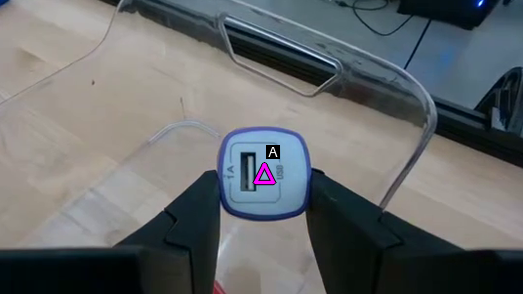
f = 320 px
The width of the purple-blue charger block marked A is 2.9 centimetres.
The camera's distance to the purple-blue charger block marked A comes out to 9.7 centimetres.
